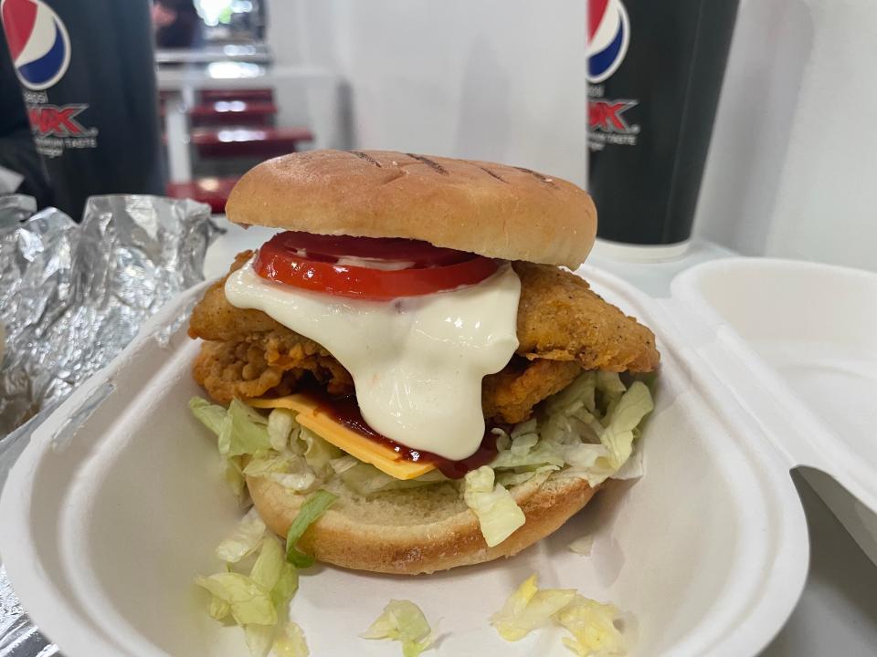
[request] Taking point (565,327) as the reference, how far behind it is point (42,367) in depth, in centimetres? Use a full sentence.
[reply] Point (42,367) is farther from the camera than point (565,327) by 6.9 centimeters.
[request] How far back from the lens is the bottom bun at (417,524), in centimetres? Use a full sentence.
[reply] From the viewpoint of this photo, the bottom bun at (417,524) is 24.2 centimeters away.
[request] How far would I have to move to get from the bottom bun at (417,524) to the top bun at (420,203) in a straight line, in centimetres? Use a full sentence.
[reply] As the crow flies, the bottom bun at (417,524) to the top bun at (420,203) is 9.4 centimeters.
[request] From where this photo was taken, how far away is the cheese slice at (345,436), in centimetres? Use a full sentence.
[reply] Looking through the camera, the cheese slice at (345,436) is about 25.6 centimeters away.
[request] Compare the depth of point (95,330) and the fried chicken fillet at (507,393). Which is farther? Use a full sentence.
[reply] Between point (95,330) and the fried chicken fillet at (507,393), the more distant from the lens is point (95,330).
